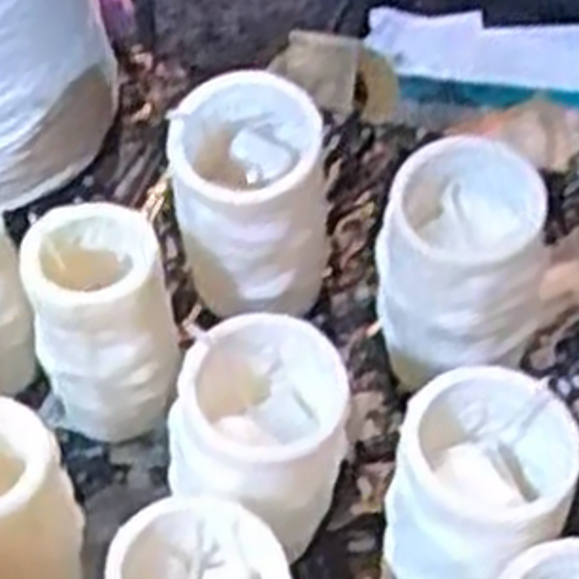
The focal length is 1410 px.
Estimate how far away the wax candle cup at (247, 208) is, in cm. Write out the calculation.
Edges: (239, 70), (254, 313)
Real size ≈ 10.1 cm
Apparent size = sqrt((254 - 239)^2 + (313 - 70)^2) = 243 px
Distance from the camera = focal length * real size / apparent size = 1410 * 10.1 / 243 = 58.6 cm
